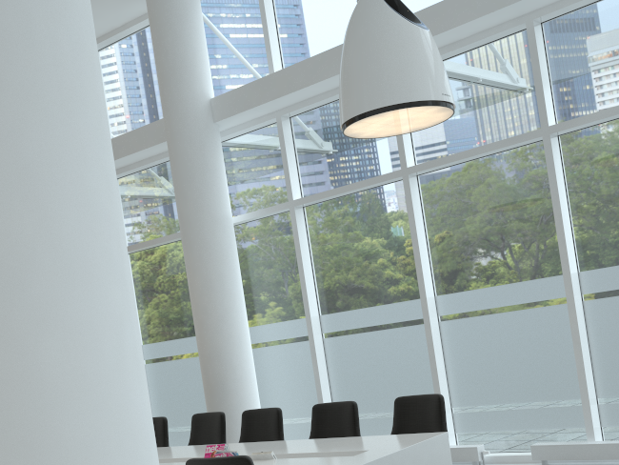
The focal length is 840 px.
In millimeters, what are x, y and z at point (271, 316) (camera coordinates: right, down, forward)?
(-473, 1058, 10578)

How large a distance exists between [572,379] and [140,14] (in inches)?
289

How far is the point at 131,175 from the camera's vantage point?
12.1m

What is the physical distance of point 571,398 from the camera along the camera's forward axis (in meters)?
8.22

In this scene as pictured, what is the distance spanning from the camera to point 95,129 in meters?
1.99

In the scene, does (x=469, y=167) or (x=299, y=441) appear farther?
(x=469, y=167)

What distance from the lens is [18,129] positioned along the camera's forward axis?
1800 millimetres

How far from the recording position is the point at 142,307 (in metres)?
11.9

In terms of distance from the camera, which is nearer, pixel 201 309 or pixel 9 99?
pixel 9 99

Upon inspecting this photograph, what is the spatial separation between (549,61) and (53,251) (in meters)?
7.43

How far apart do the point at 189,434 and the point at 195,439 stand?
3.36 m

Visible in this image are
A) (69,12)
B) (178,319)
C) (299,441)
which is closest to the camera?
(69,12)

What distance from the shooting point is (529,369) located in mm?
8507

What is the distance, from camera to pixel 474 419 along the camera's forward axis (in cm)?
887

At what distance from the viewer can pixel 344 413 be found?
7.13m

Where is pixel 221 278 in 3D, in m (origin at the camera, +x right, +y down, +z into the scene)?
(-1.05, 0.55, 10.05)

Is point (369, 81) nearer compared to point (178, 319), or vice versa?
point (369, 81)

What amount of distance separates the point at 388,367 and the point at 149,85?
17.2 feet

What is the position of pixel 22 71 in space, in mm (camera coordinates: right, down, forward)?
(-611, -339, 1832)

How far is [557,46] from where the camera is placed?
8399 millimetres

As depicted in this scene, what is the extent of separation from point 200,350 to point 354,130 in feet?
14.4

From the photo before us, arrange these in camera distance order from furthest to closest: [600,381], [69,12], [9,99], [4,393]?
[600,381] > [69,12] > [9,99] > [4,393]

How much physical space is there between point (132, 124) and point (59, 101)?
34.2 feet
